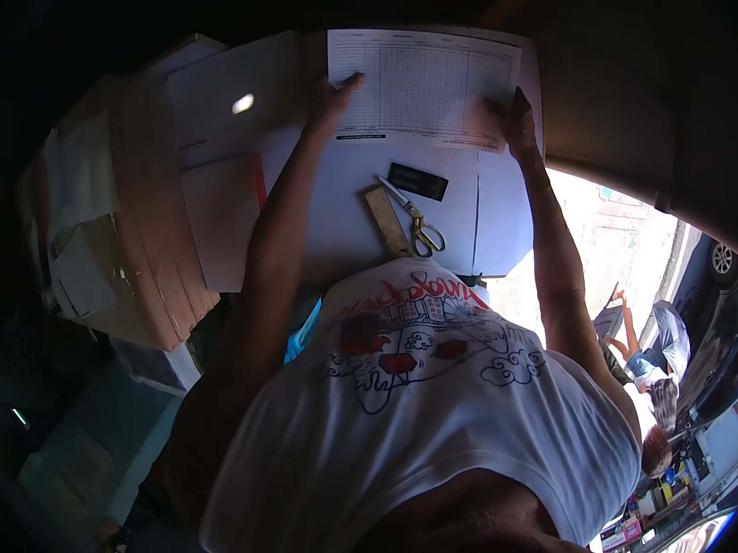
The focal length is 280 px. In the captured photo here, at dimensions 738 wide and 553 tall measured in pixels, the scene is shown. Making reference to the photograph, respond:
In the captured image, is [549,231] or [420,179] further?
[420,179]

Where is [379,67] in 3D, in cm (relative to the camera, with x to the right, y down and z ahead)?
(1.7, -34.7, 37.8)

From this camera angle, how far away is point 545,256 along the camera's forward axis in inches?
14.50

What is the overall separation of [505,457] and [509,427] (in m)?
0.025

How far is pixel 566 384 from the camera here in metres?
0.199

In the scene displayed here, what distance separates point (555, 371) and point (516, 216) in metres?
0.454

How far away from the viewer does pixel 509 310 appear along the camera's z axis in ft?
5.724

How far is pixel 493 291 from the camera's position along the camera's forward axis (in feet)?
5.595

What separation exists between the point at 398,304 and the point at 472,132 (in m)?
0.350

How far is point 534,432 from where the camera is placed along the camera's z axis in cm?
16.3

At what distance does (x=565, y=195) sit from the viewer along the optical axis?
1.544m

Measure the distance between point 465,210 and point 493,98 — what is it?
25.2 centimetres

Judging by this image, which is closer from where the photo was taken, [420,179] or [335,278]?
[420,179]

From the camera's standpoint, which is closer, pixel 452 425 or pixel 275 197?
pixel 452 425

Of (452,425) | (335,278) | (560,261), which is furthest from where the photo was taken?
(335,278)

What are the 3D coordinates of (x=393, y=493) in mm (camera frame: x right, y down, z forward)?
(15, 136, 138)

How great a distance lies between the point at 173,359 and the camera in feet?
3.021

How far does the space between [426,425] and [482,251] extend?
512 mm

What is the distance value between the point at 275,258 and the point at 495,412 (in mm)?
305

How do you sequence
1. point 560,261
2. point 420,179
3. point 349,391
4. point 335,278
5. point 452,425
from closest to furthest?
point 452,425 → point 349,391 → point 560,261 → point 420,179 → point 335,278

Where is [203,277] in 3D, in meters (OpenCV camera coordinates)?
(-0.429, 0.006, 0.645)

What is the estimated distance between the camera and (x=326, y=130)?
1.256 feet

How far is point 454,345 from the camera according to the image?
263 millimetres
